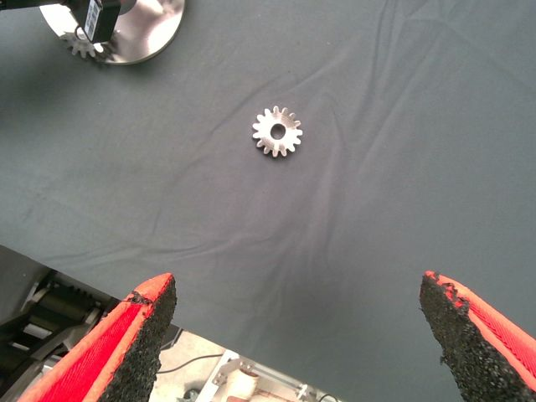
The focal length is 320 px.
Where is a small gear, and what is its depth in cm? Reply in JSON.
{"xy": [278, 133], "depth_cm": 33.5}
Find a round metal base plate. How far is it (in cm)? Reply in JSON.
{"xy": [144, 31], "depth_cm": 31.8}
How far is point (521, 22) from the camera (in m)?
0.370
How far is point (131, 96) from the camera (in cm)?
32.9
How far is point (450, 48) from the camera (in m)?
0.363
